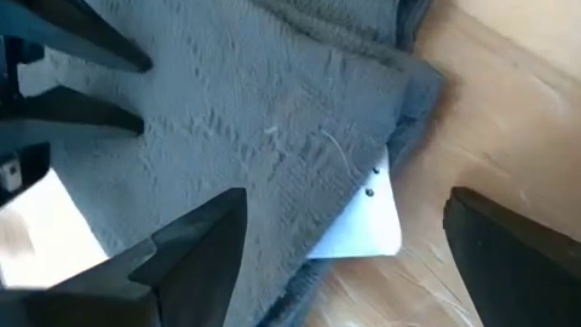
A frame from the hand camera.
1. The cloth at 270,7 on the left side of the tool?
Yes
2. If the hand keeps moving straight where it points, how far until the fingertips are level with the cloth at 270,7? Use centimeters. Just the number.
4.9
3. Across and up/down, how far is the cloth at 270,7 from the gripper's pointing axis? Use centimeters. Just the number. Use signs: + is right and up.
-2.7, 5.0
